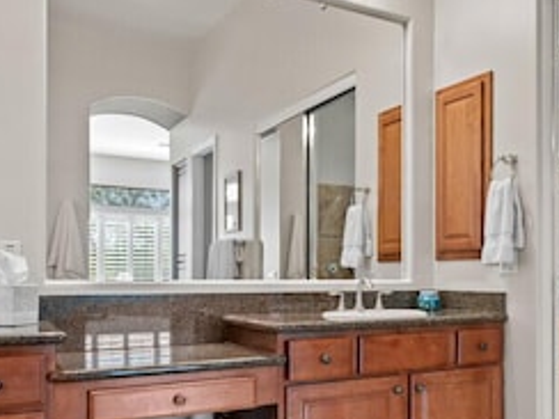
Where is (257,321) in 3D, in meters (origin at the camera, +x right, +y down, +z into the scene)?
(-0.07, 0.47, 2.79)

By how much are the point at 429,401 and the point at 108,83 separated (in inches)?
75.4

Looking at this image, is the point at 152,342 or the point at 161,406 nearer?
the point at 161,406

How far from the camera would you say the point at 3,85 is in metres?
2.80

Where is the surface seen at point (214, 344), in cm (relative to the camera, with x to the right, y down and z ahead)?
(-27, 60, 301)

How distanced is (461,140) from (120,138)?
1.63 meters

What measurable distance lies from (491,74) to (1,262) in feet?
7.51

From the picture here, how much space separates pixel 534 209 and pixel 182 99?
5.41 ft

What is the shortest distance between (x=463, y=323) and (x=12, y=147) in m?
1.97

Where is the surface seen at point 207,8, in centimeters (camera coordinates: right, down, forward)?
(-29, -88, 324)

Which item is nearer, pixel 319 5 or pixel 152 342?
pixel 152 342

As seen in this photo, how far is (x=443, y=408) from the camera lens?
9.55 ft

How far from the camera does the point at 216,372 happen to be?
8.24 ft

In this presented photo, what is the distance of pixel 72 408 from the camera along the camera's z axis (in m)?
2.32

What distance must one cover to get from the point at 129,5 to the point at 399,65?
1.39 m

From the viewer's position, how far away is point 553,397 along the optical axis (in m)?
2.88

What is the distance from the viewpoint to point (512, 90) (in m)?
3.16

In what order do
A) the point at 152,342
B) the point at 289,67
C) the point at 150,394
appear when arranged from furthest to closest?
the point at 289,67 > the point at 152,342 > the point at 150,394

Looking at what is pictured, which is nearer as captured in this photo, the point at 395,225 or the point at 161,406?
the point at 161,406

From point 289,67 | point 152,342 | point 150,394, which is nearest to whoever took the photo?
point 150,394

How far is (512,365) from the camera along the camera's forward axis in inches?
120

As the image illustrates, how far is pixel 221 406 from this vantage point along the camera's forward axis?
251 centimetres

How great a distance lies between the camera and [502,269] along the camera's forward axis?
311 centimetres
